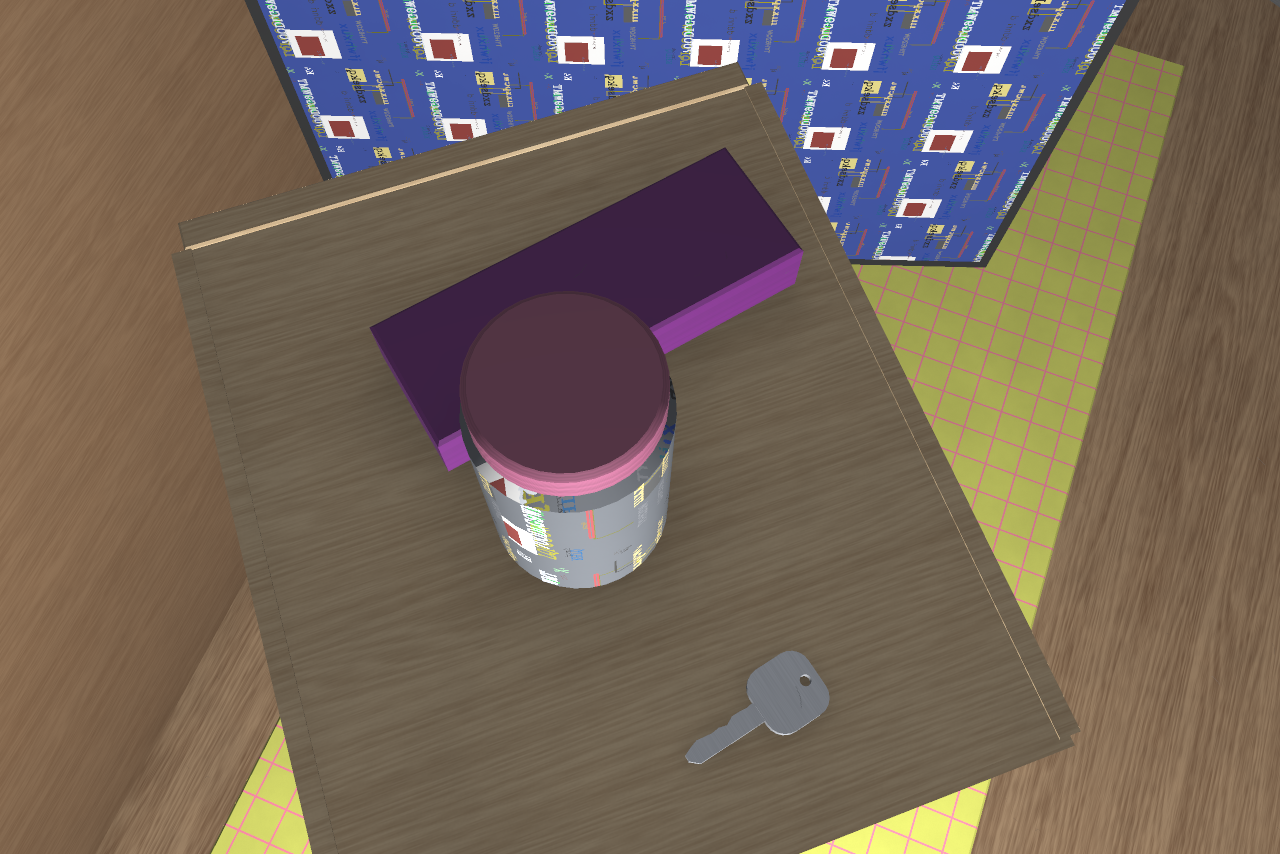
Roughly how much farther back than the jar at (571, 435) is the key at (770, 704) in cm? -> Around 8.1 cm, I think.
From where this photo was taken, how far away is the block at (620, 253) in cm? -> Around 42.0 cm.
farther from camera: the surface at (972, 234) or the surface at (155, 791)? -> Farther: the surface at (155, 791)
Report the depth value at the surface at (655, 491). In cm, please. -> Approximately 33.8 cm.
